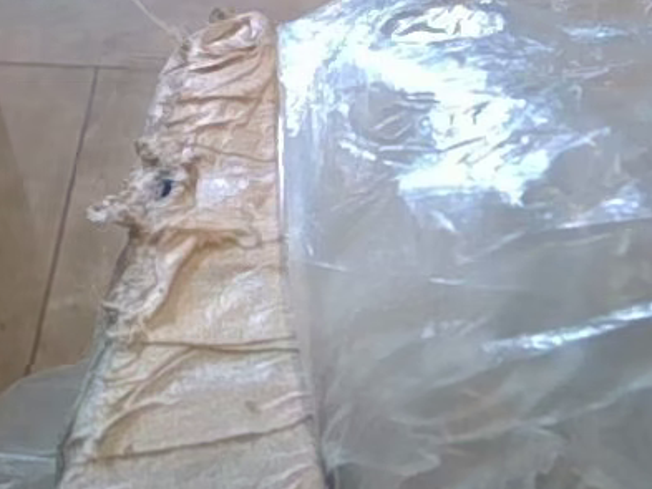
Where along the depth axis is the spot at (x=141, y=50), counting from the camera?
~40.4 in
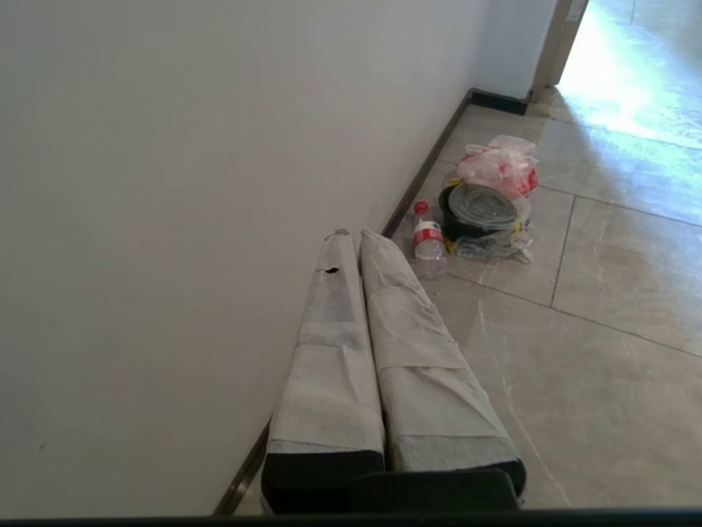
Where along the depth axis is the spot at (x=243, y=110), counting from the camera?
~16.5 in
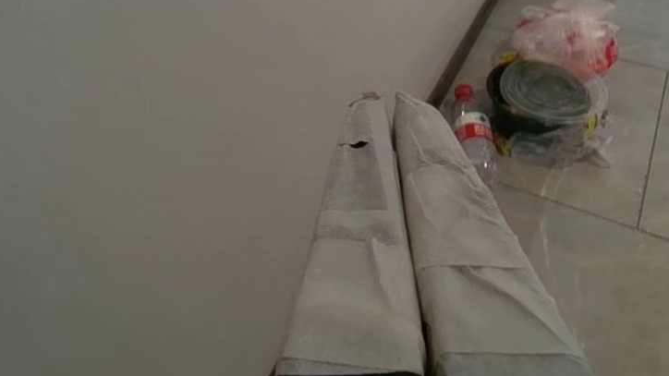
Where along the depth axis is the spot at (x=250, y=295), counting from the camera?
~24.0 in
